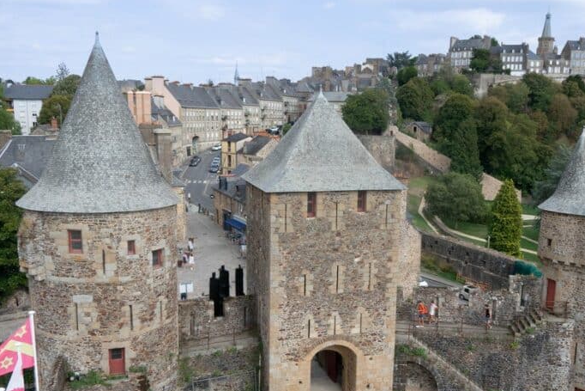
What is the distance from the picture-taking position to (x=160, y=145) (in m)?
31.2

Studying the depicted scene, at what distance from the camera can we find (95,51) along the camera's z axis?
55.4 feet

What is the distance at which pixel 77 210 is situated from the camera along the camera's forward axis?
1556 centimetres

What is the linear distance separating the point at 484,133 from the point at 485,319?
44.6m

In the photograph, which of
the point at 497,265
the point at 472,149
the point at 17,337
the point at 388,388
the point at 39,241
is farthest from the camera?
the point at 472,149

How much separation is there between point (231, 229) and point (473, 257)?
712 inches

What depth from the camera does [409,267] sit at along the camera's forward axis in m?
28.7

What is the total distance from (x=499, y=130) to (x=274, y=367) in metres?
49.9

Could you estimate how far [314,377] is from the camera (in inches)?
860

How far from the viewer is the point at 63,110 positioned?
6327cm

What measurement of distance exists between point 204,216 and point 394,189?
3539 centimetres

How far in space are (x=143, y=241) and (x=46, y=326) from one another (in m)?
3.50

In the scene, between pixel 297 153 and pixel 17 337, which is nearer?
pixel 17 337

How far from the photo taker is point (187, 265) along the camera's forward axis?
112 ft

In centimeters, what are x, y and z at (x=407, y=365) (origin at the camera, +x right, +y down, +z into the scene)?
(410, 608, 2078)

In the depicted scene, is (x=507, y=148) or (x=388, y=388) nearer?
(x=388, y=388)

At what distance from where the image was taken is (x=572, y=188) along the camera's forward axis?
19.9m

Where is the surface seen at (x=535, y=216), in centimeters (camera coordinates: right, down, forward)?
(2299, 202, 5485)

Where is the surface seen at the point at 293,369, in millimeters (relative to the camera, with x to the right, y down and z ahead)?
(45, 5483, 18577)

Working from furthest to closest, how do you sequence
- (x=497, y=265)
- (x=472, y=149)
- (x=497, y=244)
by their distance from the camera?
(x=472, y=149)
(x=497, y=244)
(x=497, y=265)

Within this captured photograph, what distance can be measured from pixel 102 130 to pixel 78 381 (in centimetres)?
674

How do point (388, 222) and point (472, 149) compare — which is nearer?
point (388, 222)

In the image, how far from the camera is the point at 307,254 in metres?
18.2
